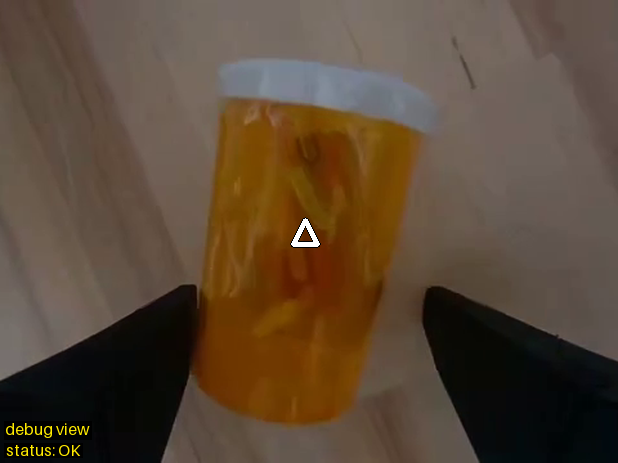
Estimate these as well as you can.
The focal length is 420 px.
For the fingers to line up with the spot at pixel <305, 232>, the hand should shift 0.5 cm left.
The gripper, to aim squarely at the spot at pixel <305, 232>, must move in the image up.
